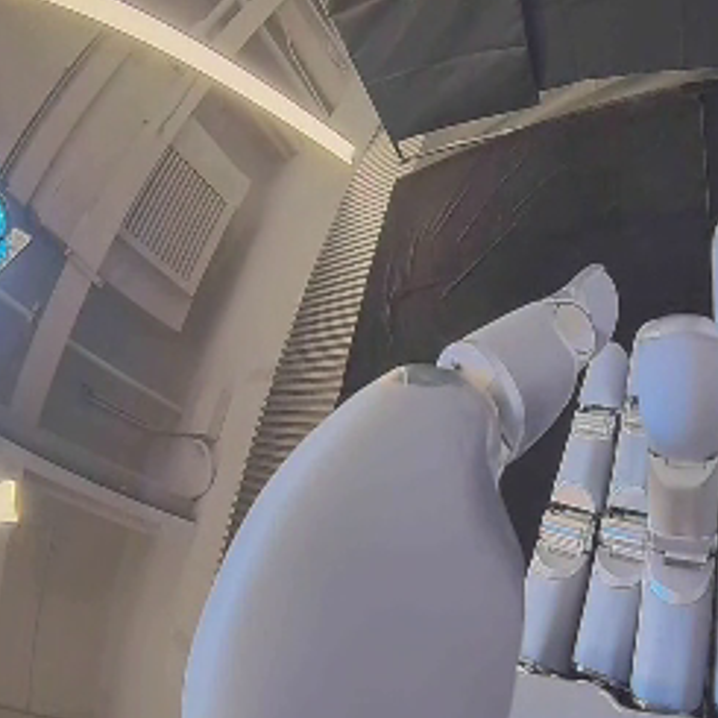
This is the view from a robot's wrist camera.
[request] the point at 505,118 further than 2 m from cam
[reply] No
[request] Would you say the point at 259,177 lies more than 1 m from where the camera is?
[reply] Yes
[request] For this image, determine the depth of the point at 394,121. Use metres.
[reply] 1.5 m
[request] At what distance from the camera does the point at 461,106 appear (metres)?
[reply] 1.3 m
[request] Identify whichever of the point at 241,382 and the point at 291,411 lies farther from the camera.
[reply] The point at 241,382
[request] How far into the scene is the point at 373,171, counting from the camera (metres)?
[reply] 2.0 m
